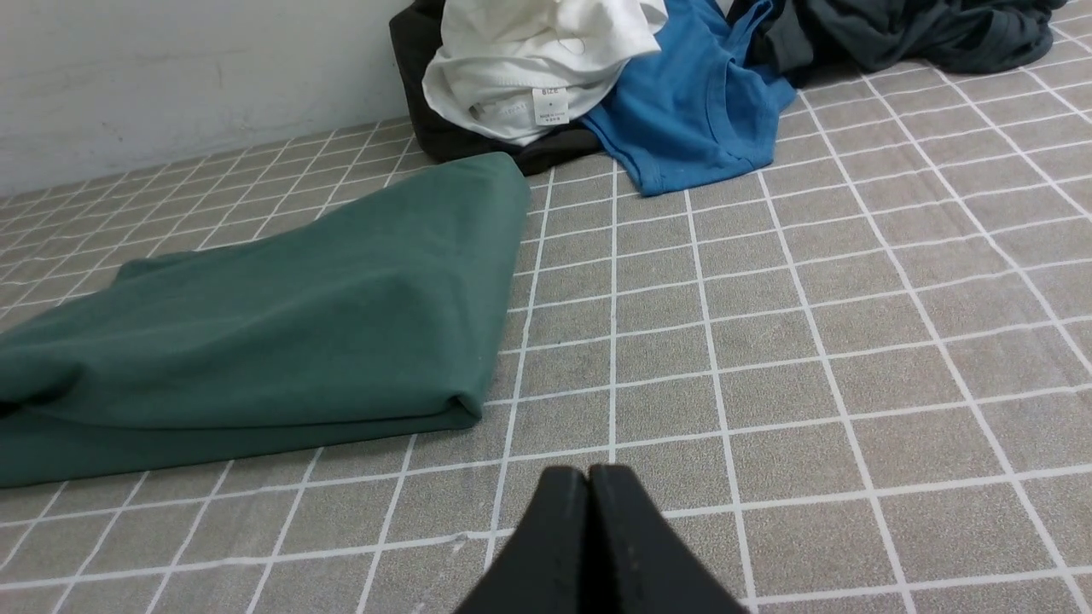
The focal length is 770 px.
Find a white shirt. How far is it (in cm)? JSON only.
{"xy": [546, 49], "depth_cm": 58.3}
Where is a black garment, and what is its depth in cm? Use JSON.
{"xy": [444, 137], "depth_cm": 64.4}
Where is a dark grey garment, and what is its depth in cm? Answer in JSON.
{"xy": [904, 29], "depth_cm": 57.1}
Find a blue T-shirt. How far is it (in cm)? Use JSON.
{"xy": [690, 112], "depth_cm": 57.0}
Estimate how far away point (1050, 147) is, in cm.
44.5
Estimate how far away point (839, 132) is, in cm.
52.0
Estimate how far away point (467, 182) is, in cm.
49.7
